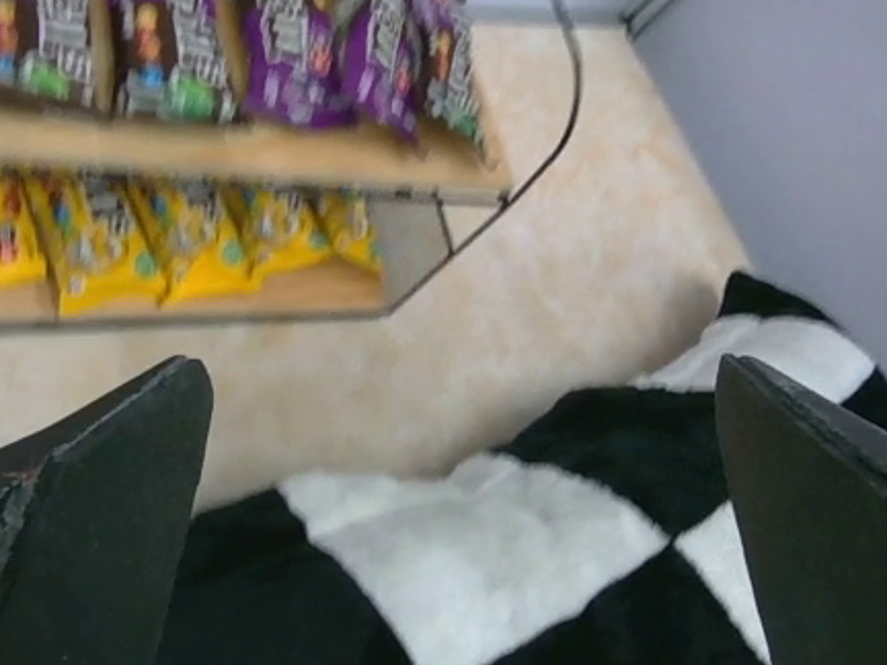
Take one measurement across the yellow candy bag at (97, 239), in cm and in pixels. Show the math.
Physical size ~ 5.0 cm
Edge pixels: (47, 252), (137, 229)
Size in the image = sqrt((137 - 47)**2 + (252 - 229)**2) = 93 px
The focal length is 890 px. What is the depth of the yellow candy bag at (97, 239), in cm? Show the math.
Depth = focal length * physical size / size in the image = 890 * 5.0 / 93 = 47.8 cm
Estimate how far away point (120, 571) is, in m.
0.11
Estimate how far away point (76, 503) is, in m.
0.10
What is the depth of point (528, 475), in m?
0.51
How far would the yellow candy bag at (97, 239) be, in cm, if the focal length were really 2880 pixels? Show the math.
Depth = focal length * physical size / size in the image = 2880 * 5.0 / 93 = 154.8 cm
